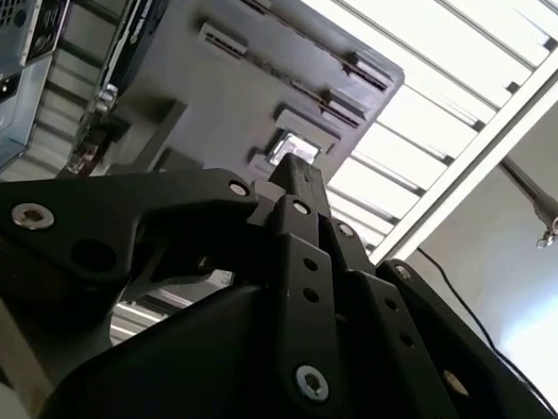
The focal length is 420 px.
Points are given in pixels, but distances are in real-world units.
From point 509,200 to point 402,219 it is 112.4 cm.
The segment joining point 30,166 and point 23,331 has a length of 38.6 cm.
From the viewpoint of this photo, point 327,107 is 34.1 cm away.
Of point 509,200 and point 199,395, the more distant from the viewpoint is point 509,200.
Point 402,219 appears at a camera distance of 42.0 cm.
